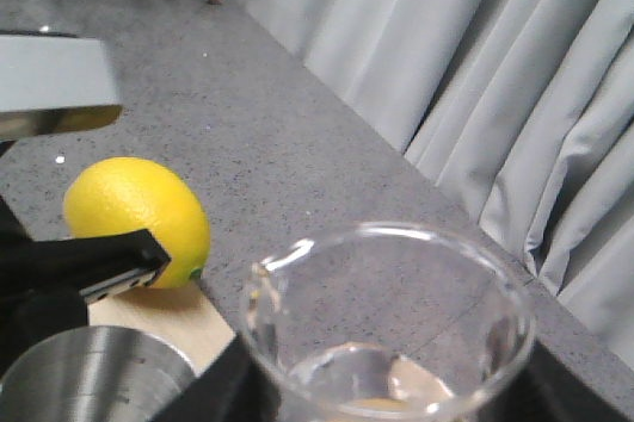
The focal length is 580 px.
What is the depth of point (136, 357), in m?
0.155
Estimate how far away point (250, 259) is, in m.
0.428
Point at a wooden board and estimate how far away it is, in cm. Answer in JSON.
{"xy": [182, 316], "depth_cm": 33.7}
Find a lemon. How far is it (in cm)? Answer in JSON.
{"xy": [121, 196], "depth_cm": 30.6}
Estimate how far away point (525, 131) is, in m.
0.587
